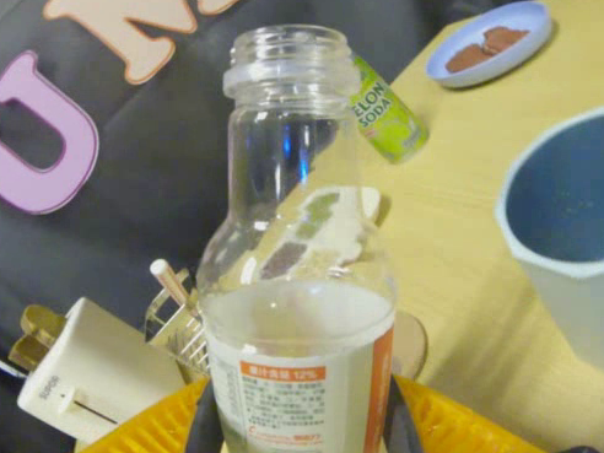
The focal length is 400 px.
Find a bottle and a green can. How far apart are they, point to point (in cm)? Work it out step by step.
Bottle: at (298, 305), depth ≈ 9.8 cm
Green can: at (391, 127), depth ≈ 39.6 cm
Offset in the image plane ≈ 16.3 cm
Depth offset = 39.6 - 9.8 = 29.8 cm
Distance = √(offset in the image plane² + depth offset²) = √(16.3² + 29.8²) = 34.0 cm
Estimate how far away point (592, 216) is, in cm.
15.8
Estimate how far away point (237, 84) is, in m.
0.101
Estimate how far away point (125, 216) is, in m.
0.689
